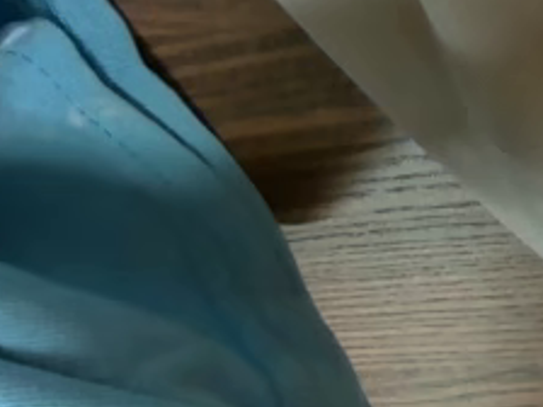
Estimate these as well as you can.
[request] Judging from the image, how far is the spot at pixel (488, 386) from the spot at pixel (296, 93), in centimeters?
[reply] About 9.0 cm.
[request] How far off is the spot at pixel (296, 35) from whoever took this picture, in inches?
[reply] About 5.4 in.
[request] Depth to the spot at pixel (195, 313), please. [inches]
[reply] About 6.0 in.
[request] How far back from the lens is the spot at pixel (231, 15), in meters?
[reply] About 0.137 m.
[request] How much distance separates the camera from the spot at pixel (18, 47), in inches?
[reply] About 5.6 in.
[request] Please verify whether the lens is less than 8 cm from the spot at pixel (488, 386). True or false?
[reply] False.
